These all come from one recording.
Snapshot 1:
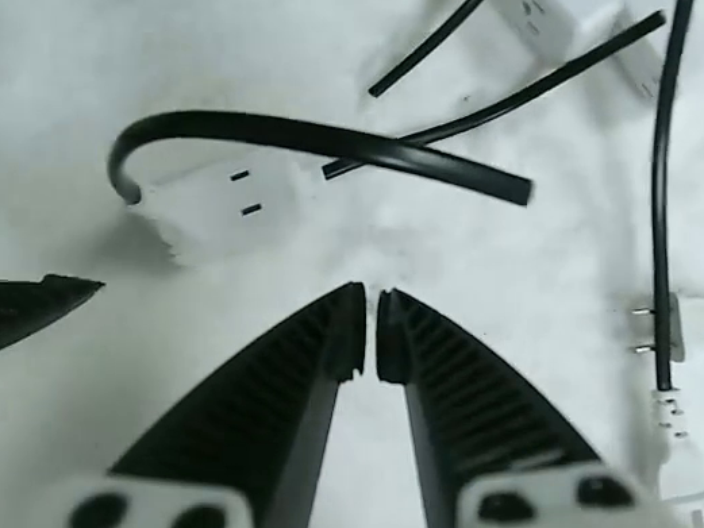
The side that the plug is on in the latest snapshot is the left.
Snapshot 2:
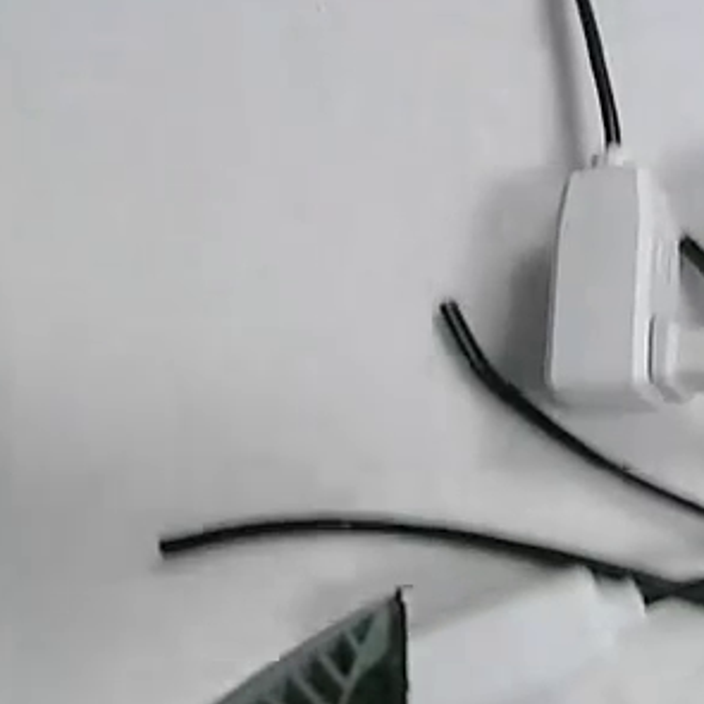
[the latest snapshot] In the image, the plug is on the right.
